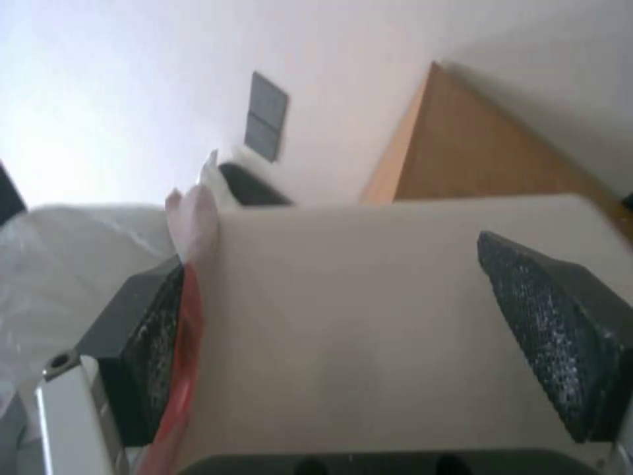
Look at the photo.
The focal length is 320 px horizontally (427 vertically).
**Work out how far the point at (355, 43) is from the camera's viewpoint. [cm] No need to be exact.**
66

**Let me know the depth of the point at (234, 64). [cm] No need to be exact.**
85

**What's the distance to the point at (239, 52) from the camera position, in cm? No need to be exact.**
82

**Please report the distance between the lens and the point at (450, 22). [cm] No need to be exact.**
56

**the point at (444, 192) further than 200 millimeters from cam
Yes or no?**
Yes.

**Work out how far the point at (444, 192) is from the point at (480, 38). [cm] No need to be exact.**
25

